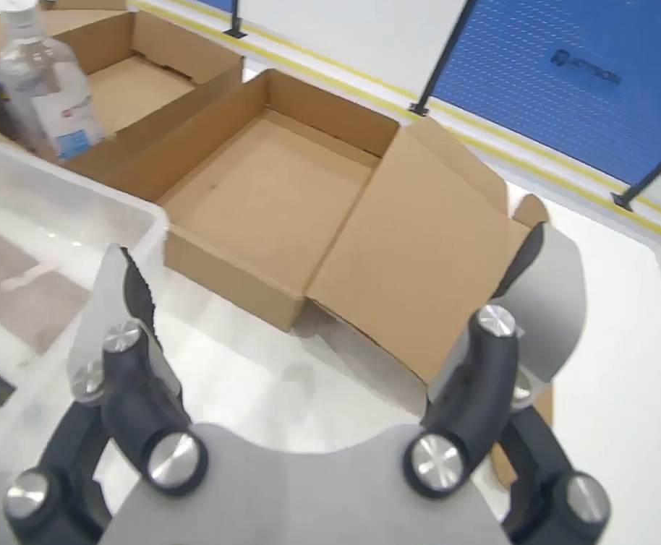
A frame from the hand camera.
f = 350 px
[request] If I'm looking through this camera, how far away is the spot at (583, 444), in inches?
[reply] 13.7 in.
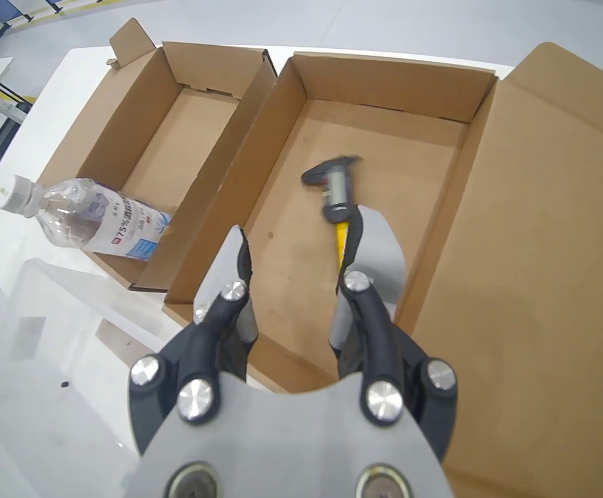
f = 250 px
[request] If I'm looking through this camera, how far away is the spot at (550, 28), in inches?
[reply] 40.8 in.
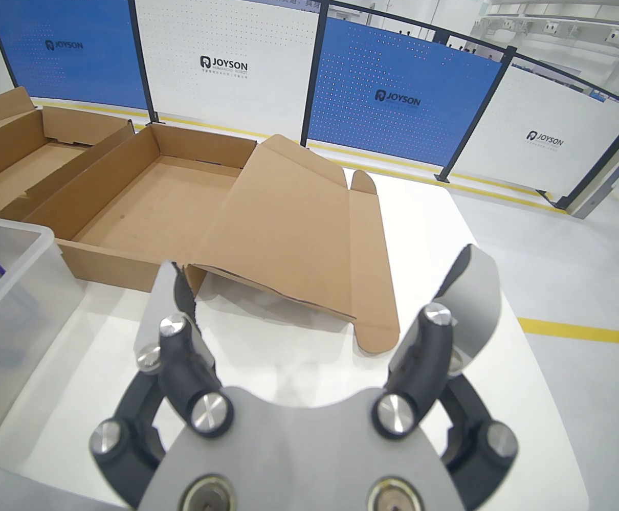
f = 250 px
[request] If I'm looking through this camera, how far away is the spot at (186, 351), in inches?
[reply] 2.8 in.
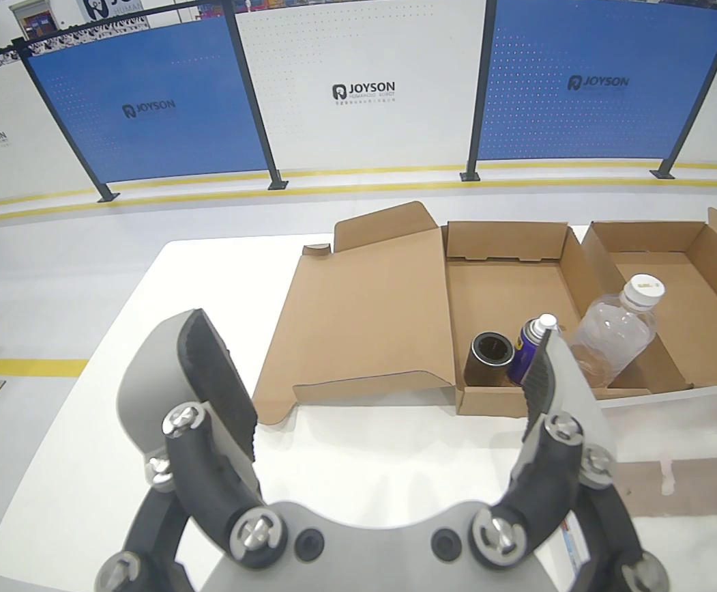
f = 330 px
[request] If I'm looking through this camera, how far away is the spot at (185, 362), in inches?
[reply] 3.6 in.
